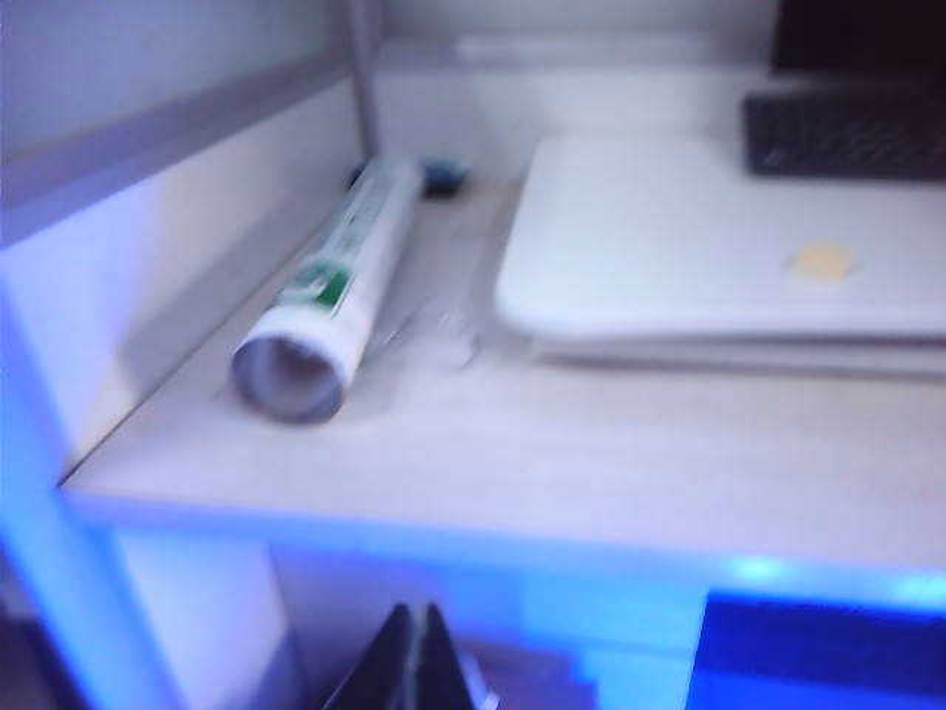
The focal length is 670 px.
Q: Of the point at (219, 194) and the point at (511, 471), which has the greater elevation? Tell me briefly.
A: It's the point at (219, 194).
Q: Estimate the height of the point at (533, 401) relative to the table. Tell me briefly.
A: It's 0 mm up.
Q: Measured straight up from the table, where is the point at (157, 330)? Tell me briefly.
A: Its height is 34 mm.
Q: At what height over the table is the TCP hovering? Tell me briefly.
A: I'd estimate 172 mm.
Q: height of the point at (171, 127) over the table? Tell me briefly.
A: Its height is 150 mm.
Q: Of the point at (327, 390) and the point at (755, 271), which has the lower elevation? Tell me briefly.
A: The point at (327, 390) is lower.
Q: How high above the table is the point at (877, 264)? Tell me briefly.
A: Its height is 57 mm.
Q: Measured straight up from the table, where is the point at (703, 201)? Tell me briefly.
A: Its height is 56 mm.
